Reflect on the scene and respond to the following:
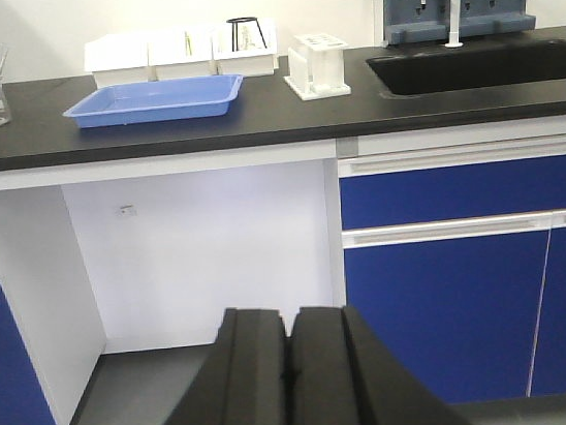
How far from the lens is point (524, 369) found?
3.582 ft

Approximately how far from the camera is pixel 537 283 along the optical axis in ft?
3.296

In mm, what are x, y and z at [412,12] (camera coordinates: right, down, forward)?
(367, -567, 1449)

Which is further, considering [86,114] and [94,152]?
[86,114]

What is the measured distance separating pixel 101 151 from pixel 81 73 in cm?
79.8

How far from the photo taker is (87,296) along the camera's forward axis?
4.610ft

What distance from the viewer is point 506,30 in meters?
1.392

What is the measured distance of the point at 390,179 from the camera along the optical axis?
91.7 cm

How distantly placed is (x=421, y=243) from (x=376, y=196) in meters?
0.134

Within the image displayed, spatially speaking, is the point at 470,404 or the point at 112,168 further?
the point at 470,404

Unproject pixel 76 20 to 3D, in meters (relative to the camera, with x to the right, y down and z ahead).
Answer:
(-0.594, -0.555, 1.481)

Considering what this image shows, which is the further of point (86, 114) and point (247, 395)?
point (86, 114)

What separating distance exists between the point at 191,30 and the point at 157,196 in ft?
1.463

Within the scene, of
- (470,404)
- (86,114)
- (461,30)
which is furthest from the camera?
(461,30)

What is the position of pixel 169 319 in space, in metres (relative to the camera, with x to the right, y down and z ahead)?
(-0.327, 0.308, 1.480)

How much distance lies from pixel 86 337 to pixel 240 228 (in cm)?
50.4

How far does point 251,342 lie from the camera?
0.099 metres

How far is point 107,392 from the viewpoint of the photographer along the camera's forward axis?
1410 millimetres

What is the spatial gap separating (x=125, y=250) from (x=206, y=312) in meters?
0.289

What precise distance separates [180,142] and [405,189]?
0.409 metres

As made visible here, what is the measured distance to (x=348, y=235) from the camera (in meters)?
0.967

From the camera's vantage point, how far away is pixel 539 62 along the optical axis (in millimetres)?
1325

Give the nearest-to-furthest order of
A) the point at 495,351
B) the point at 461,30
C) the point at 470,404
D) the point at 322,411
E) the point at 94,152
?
the point at 322,411
the point at 94,152
the point at 495,351
the point at 470,404
the point at 461,30
